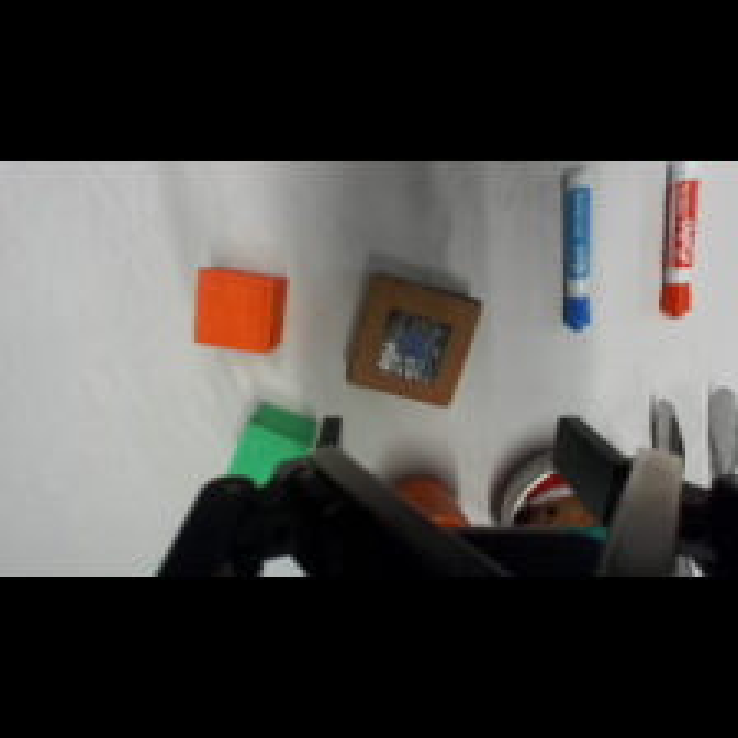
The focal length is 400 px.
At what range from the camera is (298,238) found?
33.3 centimetres

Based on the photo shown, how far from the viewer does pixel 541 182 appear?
1.068 feet

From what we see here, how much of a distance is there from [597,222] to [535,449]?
0.683 ft

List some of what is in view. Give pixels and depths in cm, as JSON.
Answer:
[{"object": "orange cube", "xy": [242, 308], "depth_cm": 29.6}, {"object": "red marker", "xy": [680, 242], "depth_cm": 32.7}, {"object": "blue marker", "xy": [574, 248], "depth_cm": 32.6}, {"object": "block", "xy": [413, 337], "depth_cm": 31.7}, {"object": "green cube", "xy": [275, 443], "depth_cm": 32.2}]

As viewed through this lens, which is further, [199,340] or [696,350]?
[696,350]

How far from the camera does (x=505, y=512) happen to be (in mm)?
369

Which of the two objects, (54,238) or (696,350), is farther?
(696,350)

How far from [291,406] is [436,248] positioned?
0.190m

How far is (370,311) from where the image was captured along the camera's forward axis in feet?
1.022

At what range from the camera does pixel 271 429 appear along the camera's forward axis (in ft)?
1.062

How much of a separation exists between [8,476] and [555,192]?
21.99 inches

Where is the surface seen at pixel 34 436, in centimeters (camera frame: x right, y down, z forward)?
(-31.3, 5.9, 37.1)

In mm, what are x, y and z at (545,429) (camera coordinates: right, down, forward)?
(165, 53, 377)

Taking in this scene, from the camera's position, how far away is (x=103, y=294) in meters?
0.342

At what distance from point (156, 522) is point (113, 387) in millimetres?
141

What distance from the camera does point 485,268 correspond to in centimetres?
34.1

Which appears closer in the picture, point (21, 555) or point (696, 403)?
point (696, 403)

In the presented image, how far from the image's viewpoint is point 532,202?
0.329 m
